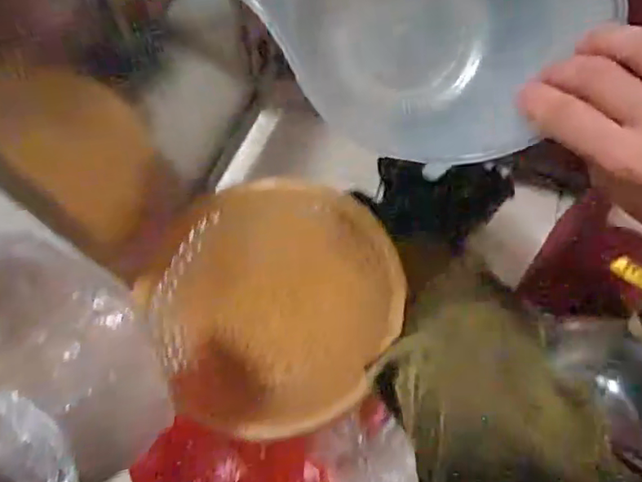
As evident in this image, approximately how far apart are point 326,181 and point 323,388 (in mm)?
270

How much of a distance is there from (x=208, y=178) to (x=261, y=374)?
0.275 m

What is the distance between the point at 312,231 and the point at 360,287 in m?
0.099

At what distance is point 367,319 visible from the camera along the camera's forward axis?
2.426 ft

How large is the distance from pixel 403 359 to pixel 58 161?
0.364 m

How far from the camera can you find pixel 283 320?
0.730m

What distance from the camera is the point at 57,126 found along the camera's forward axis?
1.704 ft

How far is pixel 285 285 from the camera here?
73.8 cm

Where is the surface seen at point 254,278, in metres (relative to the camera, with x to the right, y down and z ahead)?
(-0.088, 0.049, 0.734)

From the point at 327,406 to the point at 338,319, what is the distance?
11.3 cm

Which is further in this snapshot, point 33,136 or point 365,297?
point 365,297

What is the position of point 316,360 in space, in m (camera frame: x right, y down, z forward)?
(-0.005, 0.157, 0.727)

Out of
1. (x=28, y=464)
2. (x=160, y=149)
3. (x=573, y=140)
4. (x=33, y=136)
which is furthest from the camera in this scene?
(x=160, y=149)

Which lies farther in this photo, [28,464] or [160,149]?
[160,149]

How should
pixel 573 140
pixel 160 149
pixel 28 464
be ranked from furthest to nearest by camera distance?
pixel 160 149 > pixel 28 464 > pixel 573 140

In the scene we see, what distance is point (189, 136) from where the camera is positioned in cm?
71.5

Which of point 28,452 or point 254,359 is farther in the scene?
point 254,359

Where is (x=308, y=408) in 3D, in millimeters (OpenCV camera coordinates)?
(-15, 214, 710)

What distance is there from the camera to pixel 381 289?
74.2 centimetres

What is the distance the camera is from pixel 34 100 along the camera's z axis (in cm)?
48.6

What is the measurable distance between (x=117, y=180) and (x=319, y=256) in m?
0.267

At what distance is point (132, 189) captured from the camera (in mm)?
644

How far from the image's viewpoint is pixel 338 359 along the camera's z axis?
731mm
